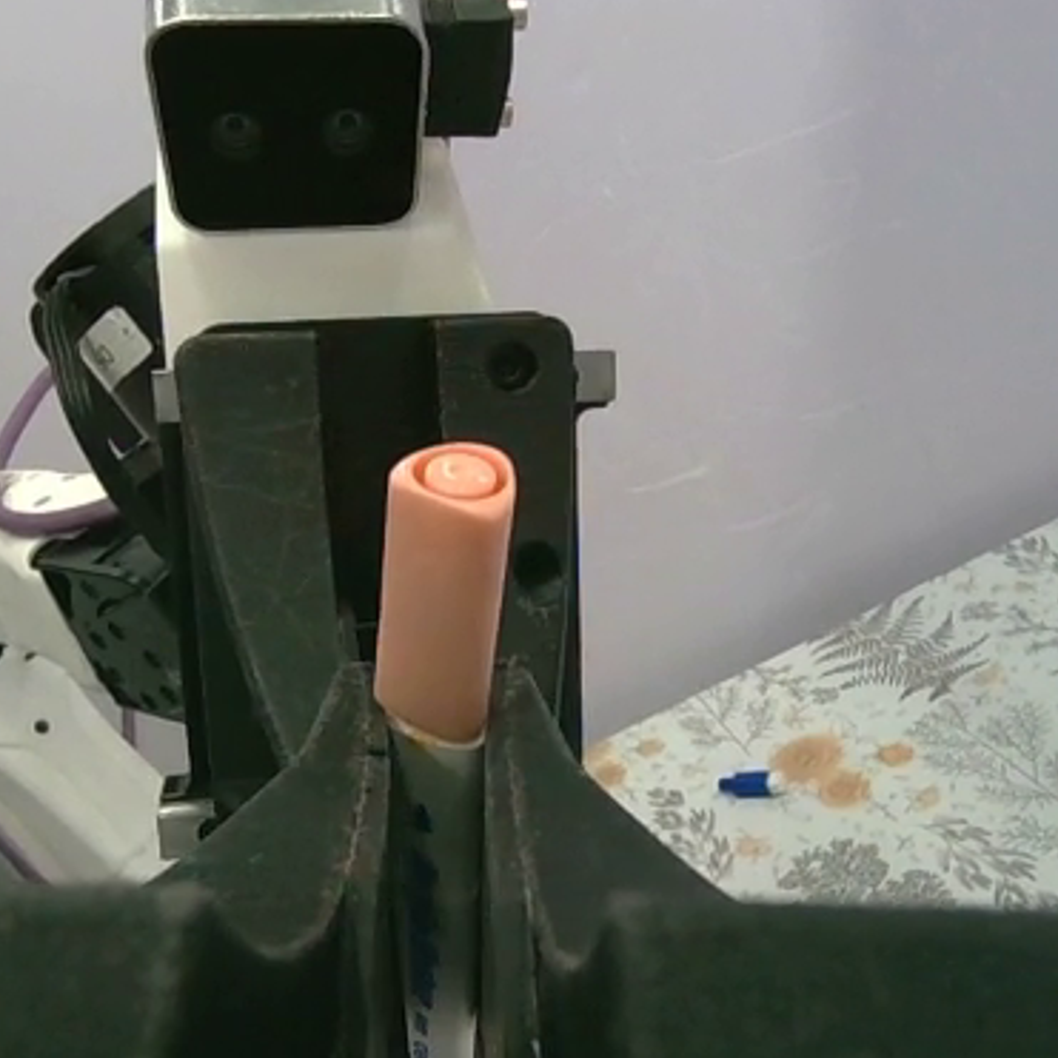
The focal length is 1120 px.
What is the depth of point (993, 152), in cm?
74.1
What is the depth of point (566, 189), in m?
0.716
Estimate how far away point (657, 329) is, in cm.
75.5
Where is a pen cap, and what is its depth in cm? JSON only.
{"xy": [452, 489], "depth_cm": 10.6}
